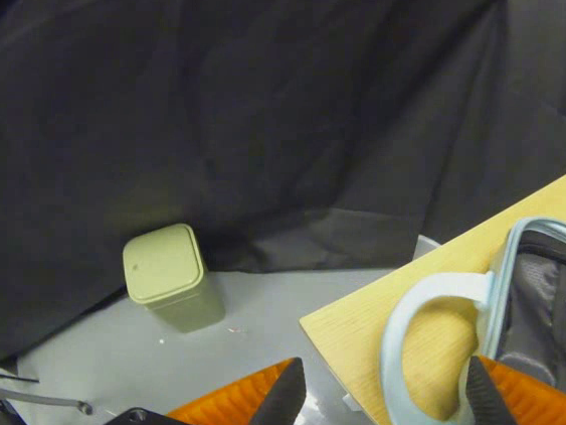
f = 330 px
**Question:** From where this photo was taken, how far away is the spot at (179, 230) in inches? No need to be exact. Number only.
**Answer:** 34

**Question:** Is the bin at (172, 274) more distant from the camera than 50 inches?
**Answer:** no

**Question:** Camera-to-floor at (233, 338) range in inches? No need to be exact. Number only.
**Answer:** 37

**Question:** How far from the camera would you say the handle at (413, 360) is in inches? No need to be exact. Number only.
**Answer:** 8

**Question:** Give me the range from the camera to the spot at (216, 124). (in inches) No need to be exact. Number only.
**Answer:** 24

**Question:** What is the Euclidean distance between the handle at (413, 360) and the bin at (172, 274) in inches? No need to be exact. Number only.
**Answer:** 28

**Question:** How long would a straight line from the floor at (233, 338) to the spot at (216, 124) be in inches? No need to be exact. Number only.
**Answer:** 28

